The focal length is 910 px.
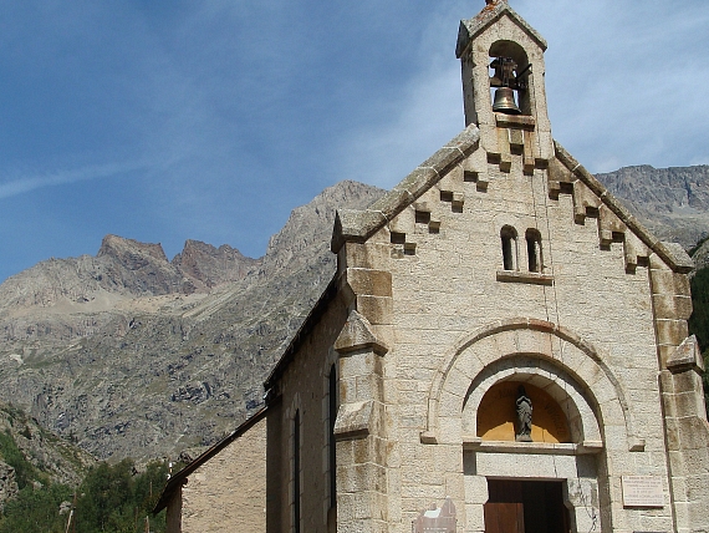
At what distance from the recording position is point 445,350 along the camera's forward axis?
48.3 ft

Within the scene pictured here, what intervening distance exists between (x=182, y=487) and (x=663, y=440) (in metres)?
10.2

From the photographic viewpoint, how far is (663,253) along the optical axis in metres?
16.5

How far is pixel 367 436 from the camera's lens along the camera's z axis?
13320mm

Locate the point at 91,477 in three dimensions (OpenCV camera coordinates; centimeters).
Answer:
(-2094, 1679, 7137)

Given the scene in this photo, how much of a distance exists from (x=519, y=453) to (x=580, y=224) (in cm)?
430

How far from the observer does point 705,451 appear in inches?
585

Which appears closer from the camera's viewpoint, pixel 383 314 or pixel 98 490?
pixel 383 314

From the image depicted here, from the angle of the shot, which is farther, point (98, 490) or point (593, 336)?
point (98, 490)

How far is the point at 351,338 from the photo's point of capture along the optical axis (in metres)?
14.1

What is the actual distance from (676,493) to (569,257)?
4298 millimetres

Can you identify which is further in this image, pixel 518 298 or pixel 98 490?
pixel 98 490

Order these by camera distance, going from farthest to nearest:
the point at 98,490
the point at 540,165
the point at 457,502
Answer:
the point at 98,490 > the point at 540,165 > the point at 457,502

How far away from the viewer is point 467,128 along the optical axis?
54.3 ft

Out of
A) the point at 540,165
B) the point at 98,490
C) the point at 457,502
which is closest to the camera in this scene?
the point at 457,502

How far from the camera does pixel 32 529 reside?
67586mm

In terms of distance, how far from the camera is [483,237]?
51.5 ft

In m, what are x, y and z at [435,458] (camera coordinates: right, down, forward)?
(1.26, 2.97, 14.01)

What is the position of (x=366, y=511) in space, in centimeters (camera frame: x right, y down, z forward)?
(17, 351, 1297)

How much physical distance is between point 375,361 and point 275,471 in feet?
23.9

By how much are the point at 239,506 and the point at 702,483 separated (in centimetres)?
979

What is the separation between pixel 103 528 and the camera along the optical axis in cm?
5986

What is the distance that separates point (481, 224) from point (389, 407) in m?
3.81
